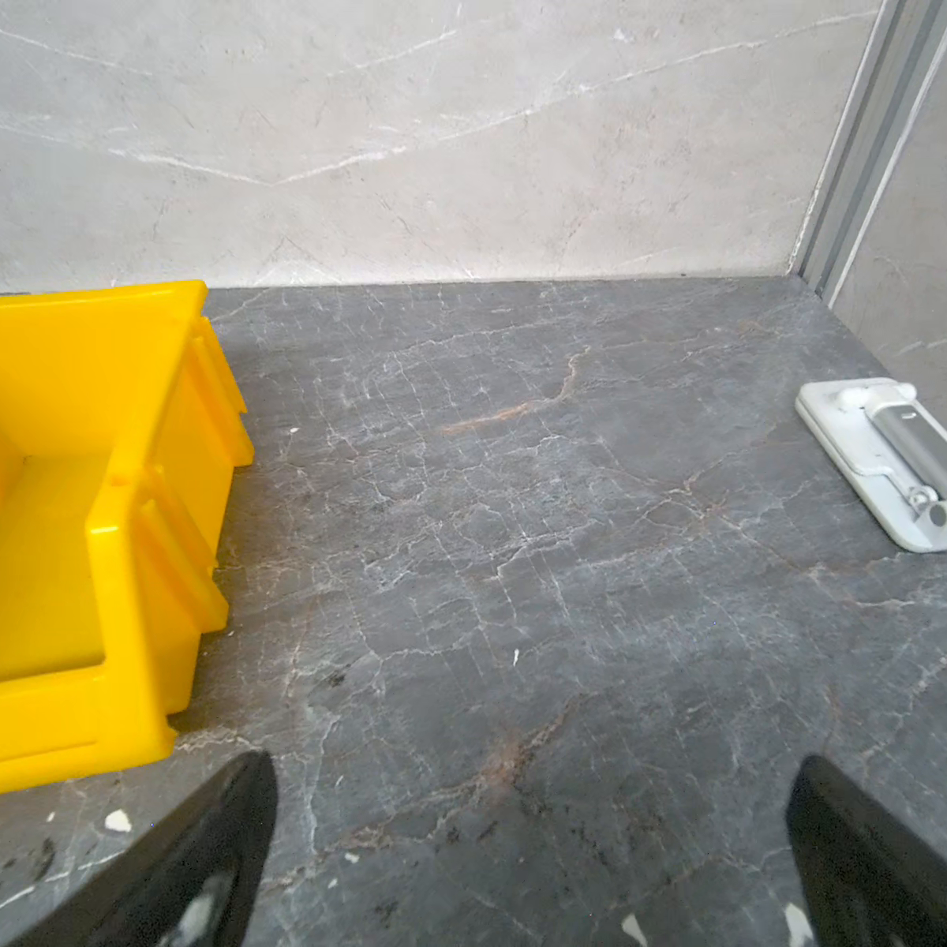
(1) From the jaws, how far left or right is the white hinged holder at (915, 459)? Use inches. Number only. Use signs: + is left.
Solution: -7.1
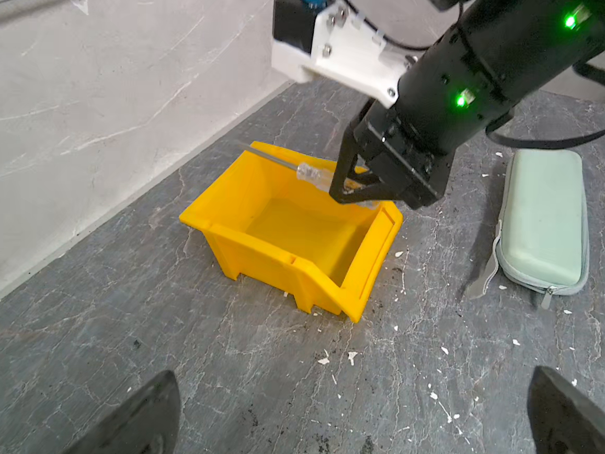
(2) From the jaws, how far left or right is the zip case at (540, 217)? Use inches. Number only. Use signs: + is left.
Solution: -7.5
